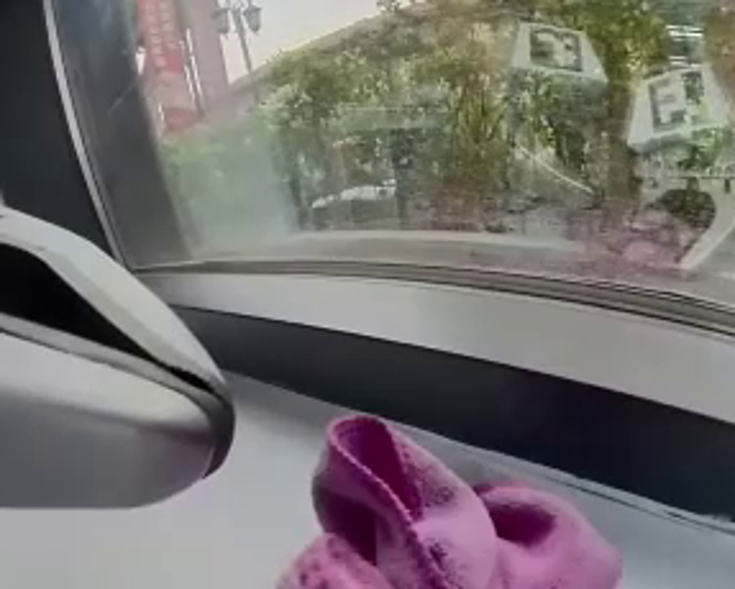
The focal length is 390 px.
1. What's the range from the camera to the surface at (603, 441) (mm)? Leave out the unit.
110
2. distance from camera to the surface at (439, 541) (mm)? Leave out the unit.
76
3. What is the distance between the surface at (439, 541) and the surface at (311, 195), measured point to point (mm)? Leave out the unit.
284
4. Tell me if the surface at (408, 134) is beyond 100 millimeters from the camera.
yes
